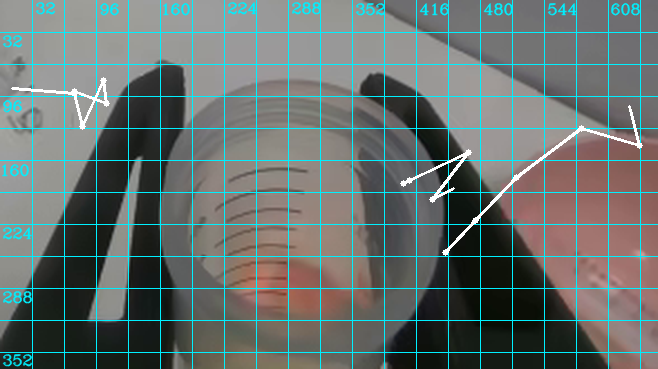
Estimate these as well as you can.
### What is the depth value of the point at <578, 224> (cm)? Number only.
37.1

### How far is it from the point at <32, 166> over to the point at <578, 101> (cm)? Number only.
31.0

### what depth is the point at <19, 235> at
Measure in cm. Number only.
34.4

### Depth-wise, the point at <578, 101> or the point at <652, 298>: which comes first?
point at <652, 298>

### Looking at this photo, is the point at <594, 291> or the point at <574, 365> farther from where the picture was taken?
point at <594, 291>

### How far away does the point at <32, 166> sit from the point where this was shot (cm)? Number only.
36.4

